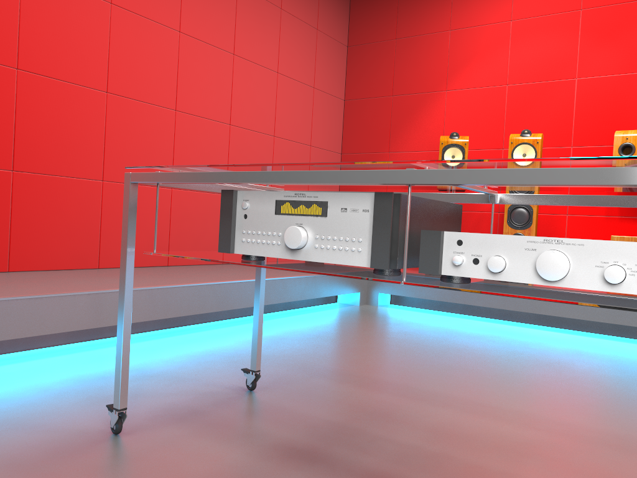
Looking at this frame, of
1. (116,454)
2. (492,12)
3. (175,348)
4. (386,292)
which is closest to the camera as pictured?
(116,454)

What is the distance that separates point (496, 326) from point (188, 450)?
2555 mm

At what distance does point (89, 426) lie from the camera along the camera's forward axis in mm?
1474

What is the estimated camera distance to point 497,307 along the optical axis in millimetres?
3562

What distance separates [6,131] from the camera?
8.81 ft

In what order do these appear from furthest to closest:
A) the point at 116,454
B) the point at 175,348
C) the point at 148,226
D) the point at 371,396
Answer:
the point at 148,226 → the point at 175,348 → the point at 371,396 → the point at 116,454

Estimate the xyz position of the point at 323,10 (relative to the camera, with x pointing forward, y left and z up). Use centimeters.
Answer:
(481, -5, 199)

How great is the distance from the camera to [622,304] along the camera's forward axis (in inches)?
31.6

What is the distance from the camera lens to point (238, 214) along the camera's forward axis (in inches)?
48.5

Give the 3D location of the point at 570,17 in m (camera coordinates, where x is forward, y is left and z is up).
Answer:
(4.07, -1.86, 1.63)

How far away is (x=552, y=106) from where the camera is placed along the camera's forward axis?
13.6ft

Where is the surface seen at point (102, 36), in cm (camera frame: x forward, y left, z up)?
(307, 120, 113)

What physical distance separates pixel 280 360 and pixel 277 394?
0.47m

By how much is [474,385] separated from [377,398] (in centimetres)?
45

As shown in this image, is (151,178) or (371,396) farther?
(371,396)

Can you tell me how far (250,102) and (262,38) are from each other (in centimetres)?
51

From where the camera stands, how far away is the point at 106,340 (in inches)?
97.3

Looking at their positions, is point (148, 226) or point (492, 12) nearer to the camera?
point (148, 226)

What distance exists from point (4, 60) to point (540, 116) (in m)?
3.54

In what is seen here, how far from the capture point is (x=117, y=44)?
124 inches

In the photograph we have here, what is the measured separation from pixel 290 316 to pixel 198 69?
1.74 metres

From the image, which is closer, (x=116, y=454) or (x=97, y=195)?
(x=116, y=454)

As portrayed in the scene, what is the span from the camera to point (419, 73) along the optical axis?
4743mm
